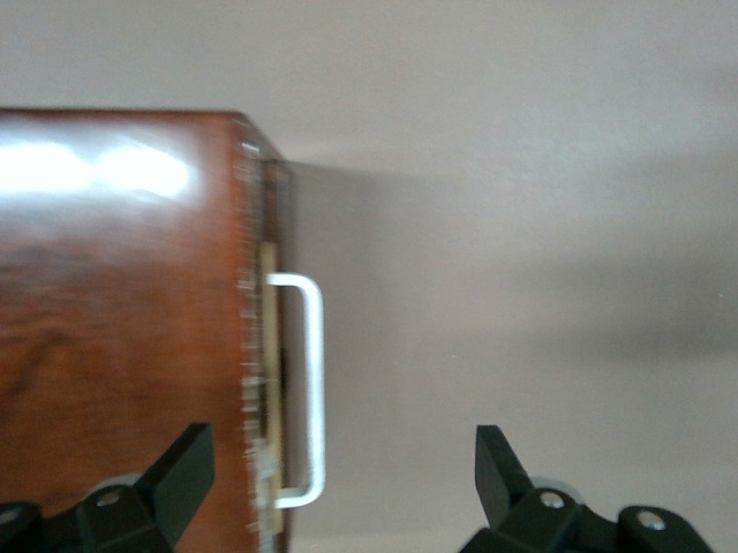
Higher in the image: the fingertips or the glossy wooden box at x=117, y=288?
the glossy wooden box at x=117, y=288
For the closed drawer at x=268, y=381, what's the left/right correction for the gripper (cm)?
left 5.7 centimetres
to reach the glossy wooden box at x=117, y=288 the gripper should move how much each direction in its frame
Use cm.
left 12.2 centimetres; up 5.3 centimetres; forward 6.9 centimetres
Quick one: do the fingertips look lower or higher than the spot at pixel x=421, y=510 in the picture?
higher
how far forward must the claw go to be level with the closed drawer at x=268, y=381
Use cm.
~12.0 centimetres
